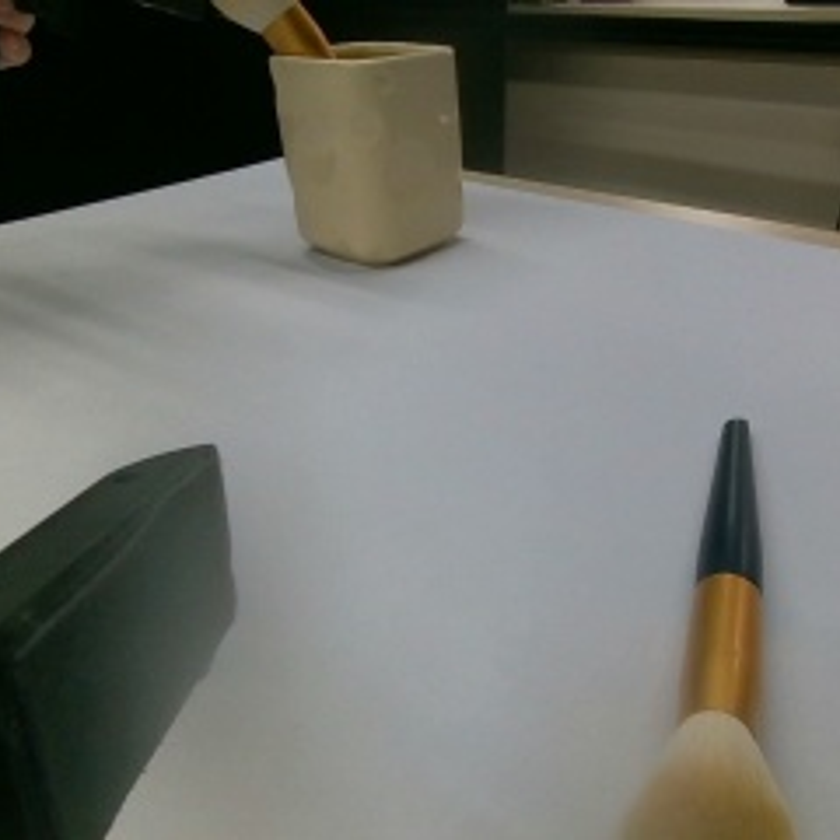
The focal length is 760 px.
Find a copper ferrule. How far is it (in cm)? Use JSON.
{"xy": [726, 635], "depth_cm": 16.9}
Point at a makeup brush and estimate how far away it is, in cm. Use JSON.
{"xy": [708, 796], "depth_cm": 12.7}
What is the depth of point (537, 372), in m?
0.316
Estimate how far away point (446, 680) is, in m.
0.182
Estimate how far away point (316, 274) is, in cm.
42.4
